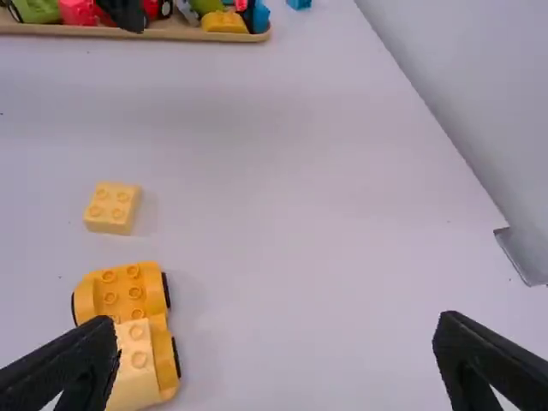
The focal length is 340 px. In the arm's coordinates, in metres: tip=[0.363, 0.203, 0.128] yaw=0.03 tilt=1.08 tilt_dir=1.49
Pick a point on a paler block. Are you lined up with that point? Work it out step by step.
Paler block: at (133, 369)
Going straight down, the gripper lands at: (227, 398)
Gap right in the picture ≈ -0.059 m
Gap up in the picture ≈ 0.009 m
Picture right, in the arm's axes = (cos(yaw), sin(yaw)) = (cos(0.03), sin(0.03)) = (1.000, 0.030)
Picture up, in the arm's axes = (-sin(yaw), cos(yaw)) = (-0.030, 1.000)
Move = gap right * picture right + gap up * picture up = -0.059 * (1.000, 0.030) + 0.009 * (-0.030, 1.000) = (-0.059, 0.007) m
Target = tip + move = (0.363, 0.203) + (-0.059, 0.007) = (0.304, 0.210) m
Distance to move = sqrt((-0.059)^2 + 0.007^2) = 0.059 m
Lined up (within 0.02 m)? 0.059 >= 0.02, so no
